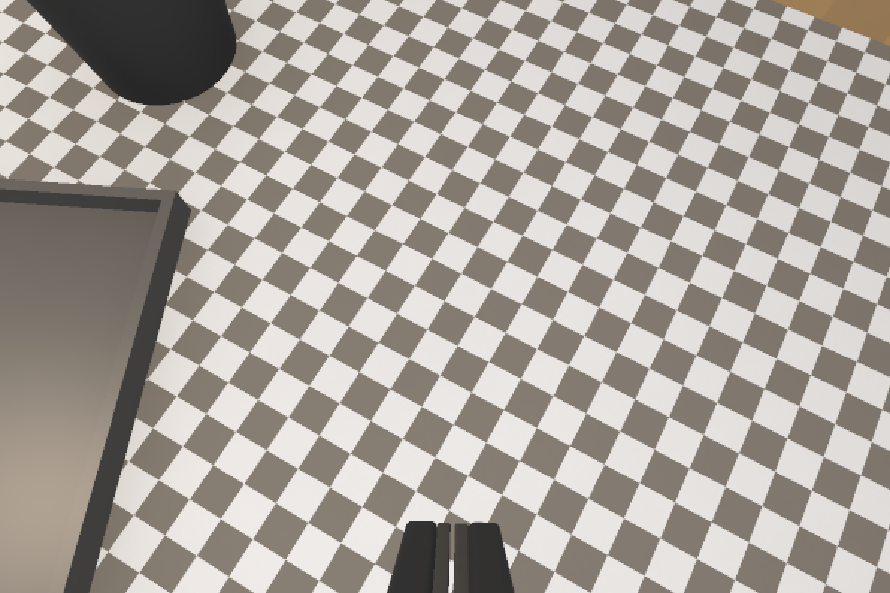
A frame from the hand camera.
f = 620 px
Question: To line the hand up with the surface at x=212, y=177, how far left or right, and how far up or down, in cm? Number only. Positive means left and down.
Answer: 7.5, -6.7

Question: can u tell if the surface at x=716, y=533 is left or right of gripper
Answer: right

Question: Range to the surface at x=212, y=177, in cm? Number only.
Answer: 19.1

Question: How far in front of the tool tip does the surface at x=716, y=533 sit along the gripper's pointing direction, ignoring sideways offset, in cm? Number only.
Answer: 3.6

